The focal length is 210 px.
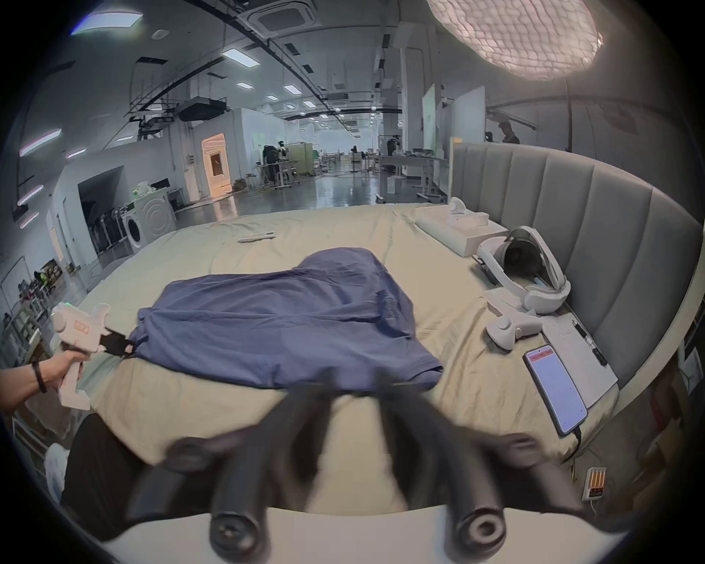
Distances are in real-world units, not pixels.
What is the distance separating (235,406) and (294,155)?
23.358 feet

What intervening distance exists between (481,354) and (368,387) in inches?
7.58

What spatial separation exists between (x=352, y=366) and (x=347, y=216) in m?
0.74

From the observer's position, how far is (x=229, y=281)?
47.6cm

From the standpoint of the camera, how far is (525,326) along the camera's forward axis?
290 millimetres

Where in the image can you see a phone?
[555,389]

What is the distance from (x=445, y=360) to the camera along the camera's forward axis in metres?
0.28

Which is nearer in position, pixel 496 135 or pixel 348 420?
pixel 348 420

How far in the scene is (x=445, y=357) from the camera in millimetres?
288

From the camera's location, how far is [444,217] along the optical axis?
65.6cm

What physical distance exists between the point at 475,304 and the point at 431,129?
13.504 ft

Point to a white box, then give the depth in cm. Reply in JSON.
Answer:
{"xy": [458, 233], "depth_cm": 54.9}

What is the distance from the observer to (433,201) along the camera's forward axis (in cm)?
311.4

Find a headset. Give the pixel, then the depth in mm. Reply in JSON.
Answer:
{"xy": [523, 268], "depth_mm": 461}

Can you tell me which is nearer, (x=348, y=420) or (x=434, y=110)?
(x=348, y=420)

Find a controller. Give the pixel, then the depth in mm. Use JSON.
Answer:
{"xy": [506, 328], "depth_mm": 283}

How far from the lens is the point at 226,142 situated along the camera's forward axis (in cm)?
520.7

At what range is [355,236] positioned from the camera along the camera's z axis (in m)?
0.69

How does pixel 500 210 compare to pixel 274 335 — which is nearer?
pixel 274 335

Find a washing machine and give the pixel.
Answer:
(149, 224)

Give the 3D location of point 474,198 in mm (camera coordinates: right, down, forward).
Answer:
(521, -356, 749)

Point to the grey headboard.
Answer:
(571, 214)

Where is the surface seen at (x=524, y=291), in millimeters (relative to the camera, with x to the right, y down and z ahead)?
(353, 19, 334)
